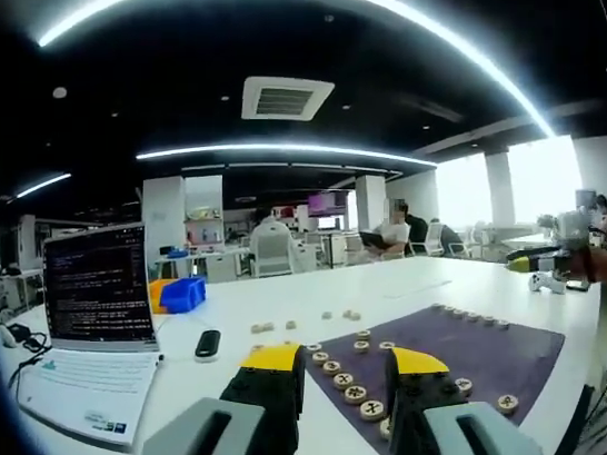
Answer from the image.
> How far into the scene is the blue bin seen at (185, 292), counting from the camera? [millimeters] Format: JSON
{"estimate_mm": 660}
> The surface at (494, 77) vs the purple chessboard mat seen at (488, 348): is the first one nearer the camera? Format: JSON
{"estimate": false}
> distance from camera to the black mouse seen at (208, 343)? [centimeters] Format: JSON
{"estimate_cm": 40.1}
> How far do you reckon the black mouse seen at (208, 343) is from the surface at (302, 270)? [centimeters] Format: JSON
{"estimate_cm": 289.9}
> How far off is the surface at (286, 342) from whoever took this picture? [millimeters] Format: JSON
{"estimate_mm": 436}
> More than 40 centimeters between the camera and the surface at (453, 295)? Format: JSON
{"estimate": true}
